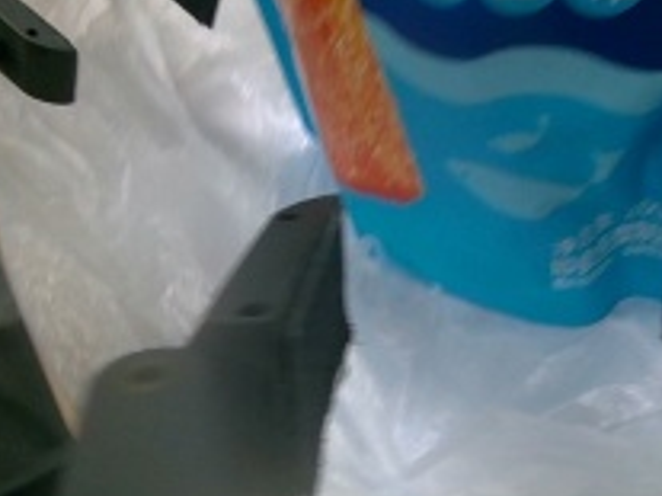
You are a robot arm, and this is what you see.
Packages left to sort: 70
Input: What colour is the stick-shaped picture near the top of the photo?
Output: Orange-red
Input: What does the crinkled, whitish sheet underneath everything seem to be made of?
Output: Thin plastic
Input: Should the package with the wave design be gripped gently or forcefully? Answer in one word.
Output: Gently
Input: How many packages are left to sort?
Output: There are 70 packages left to sort.
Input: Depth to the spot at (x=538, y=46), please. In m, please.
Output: 0.123 m
